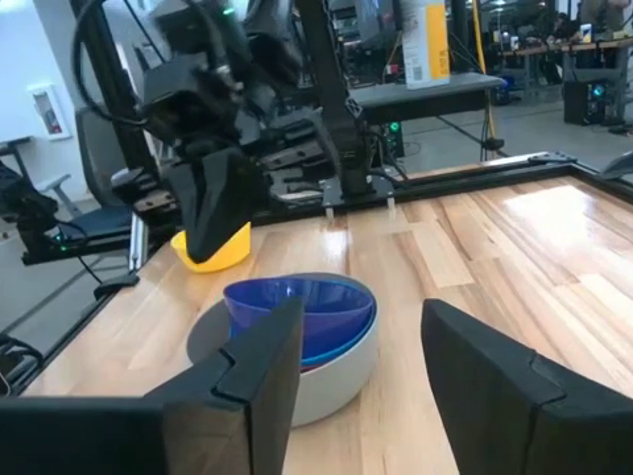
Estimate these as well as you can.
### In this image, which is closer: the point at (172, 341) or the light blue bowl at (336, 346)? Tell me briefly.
It's the light blue bowl at (336, 346).

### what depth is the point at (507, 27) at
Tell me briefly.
The point at (507, 27) sits about 400.4cm away.

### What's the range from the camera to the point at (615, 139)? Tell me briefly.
Depth: 328.0cm.

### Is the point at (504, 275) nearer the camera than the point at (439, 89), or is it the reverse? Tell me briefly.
The point at (504, 275) is in front.

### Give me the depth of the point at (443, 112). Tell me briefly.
It's about 108.0cm away.

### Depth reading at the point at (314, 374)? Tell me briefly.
That's 28.3cm.

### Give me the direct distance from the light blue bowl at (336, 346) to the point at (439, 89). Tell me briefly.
92.4cm

